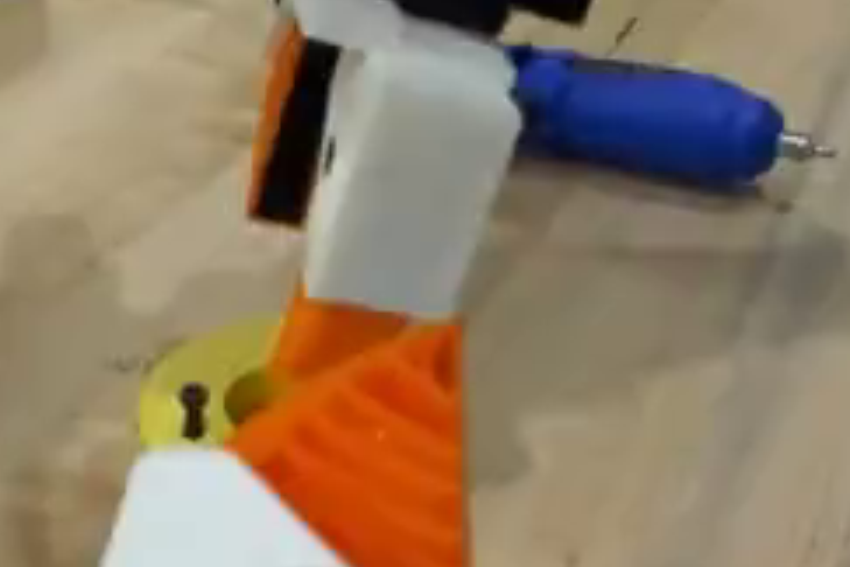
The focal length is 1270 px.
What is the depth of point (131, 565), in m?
0.132
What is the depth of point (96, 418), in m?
0.416
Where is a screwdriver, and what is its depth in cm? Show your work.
Location: (641, 120)
Edges: (658, 175), (677, 72)
Size in the image = sqrt((677 - 658)**2 + (175 - 72)**2) = 105 px
Real size ~ 4.5 cm
Distance = focal length * real size / size in the image = 1270 * 4.5 / 105 = 54.4 cm
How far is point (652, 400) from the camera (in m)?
0.444
